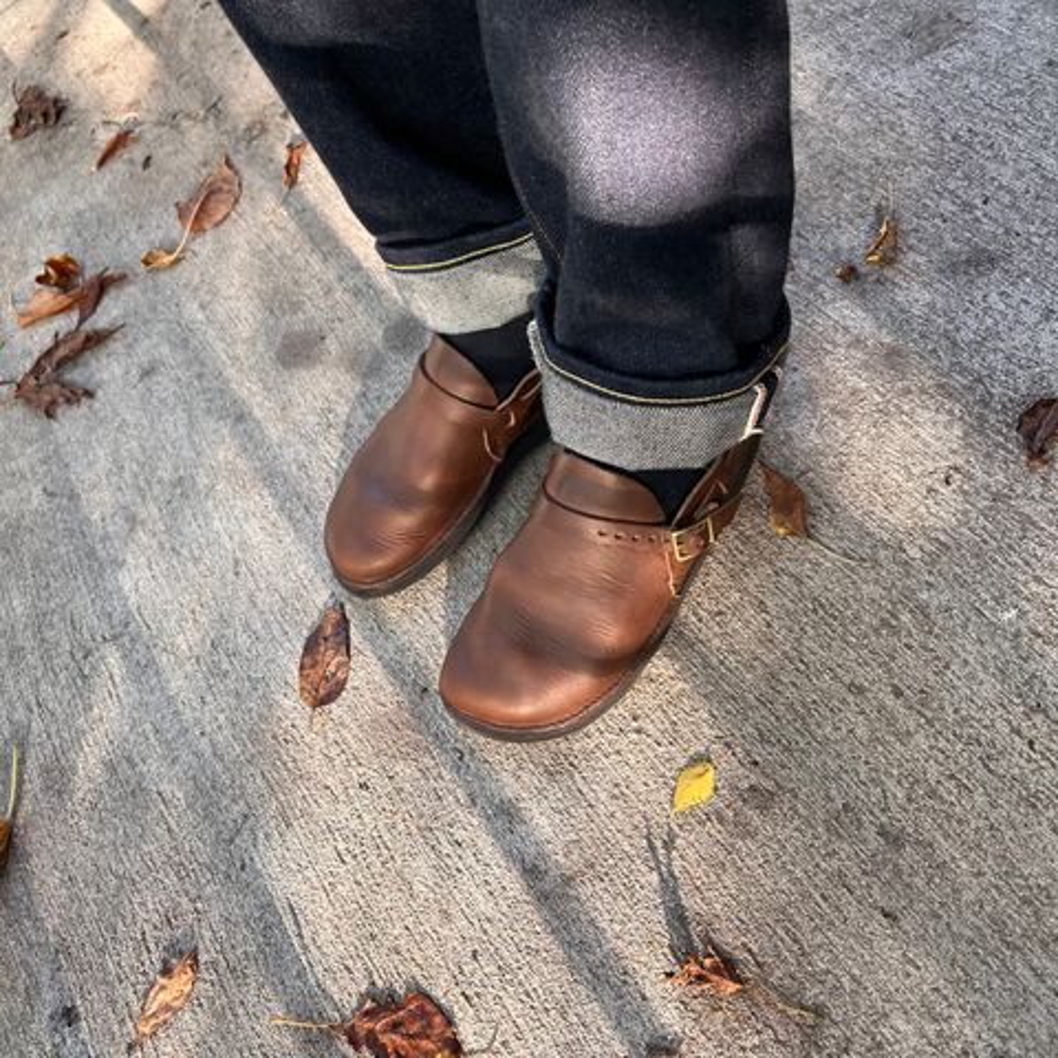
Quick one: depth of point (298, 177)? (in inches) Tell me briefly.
Roughly 55.6 in from the viewpoint.
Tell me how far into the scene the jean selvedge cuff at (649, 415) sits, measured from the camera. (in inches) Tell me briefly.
34.9 in from the camera.
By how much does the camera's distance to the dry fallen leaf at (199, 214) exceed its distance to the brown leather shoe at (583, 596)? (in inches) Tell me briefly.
Something like 18.4 in.
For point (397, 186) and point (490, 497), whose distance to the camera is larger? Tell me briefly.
I'd go with point (490, 497).
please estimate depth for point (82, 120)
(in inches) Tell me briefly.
Looks like 63.8 in.
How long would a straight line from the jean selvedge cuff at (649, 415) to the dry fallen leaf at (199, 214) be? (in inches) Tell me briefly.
I'd say 26.7 in.
